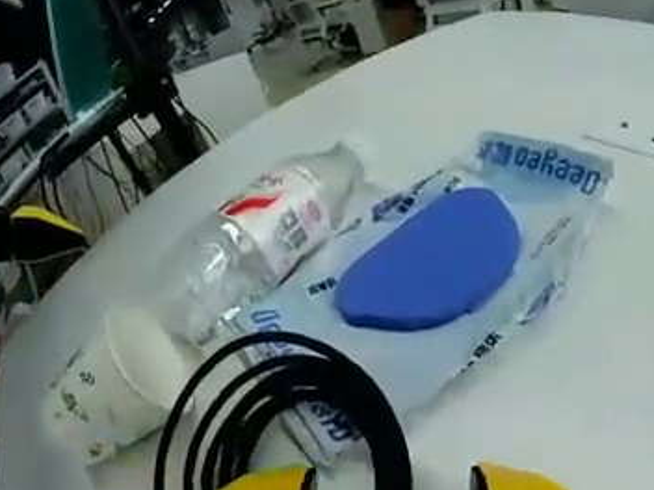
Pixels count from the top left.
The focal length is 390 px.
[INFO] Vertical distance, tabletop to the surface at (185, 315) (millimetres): 24
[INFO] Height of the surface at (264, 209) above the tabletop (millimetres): 51
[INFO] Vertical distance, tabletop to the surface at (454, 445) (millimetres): 0
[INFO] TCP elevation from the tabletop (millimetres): 18
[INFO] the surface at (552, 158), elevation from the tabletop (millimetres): 28
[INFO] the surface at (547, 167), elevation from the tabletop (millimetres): 24
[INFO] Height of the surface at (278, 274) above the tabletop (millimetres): 17
